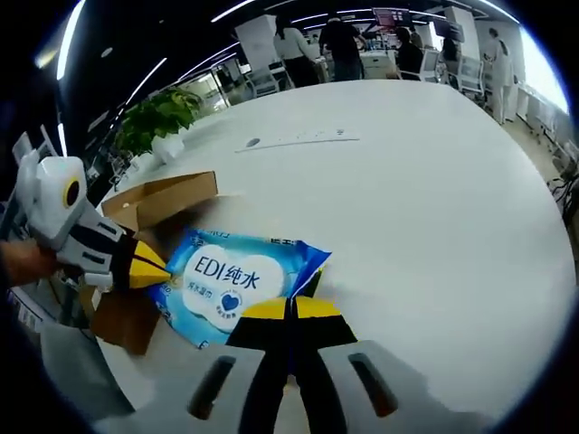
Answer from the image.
* **camera-nearest of the spot at 356,128 and the spot at 227,304:** spot at 227,304
* **the spot at 443,270 vs the spot at 240,143 farther:** spot at 240,143
* **the spot at 437,213 depth value (millimeters):** 171
* **distance from camera to the spot at 293,214 (millimeters):** 240
